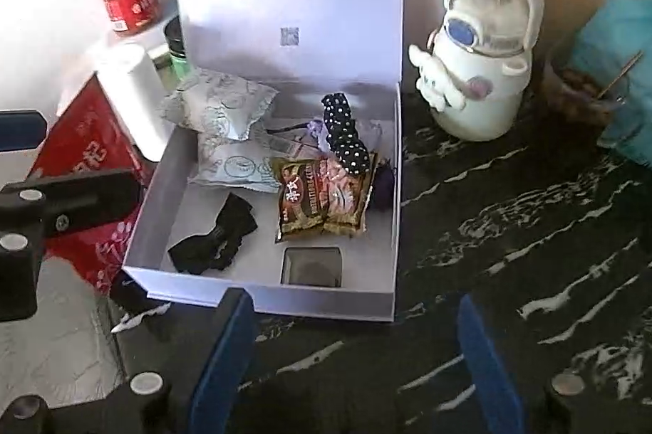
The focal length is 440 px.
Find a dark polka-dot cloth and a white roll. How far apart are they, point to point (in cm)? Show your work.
Dark polka-dot cloth: at (348, 147), depth ≈ 32.1 cm
White roll: at (130, 80), depth ≈ 30.5 cm
Gap across the image ≈ 17.8 cm
Depth gap = 32.1 − 30.5 = 1.6 cm
Distance = √(gap across the image² + depth gap²) = √(17.8² + 1.6²) = 17.9 cm
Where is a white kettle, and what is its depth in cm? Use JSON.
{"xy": [474, 70], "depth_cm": 33.2}
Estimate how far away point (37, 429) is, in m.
0.05
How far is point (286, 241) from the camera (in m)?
0.33
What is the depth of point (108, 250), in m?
0.30
